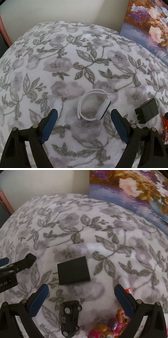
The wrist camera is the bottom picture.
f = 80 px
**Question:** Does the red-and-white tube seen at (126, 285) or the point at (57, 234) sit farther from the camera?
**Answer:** point at (57, 234)

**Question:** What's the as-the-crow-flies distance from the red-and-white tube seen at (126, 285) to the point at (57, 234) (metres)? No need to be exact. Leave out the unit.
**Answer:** 0.19

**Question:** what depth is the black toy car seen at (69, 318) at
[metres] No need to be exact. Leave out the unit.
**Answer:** 0.09

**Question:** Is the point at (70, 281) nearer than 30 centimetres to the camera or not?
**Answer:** Yes

